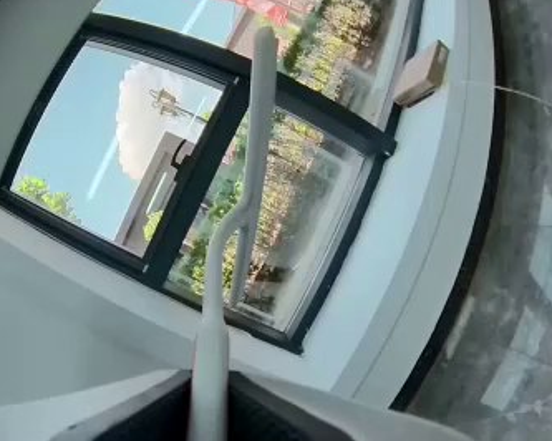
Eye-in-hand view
point x=365, y=339 z distance from camera ... 67.2 centimetres
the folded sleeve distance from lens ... folded sleeve not found
Euclidean distance the cardboard box at x=420, y=73 to point x=405, y=48 ... 38.7 centimetres
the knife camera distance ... no knife visible
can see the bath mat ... no
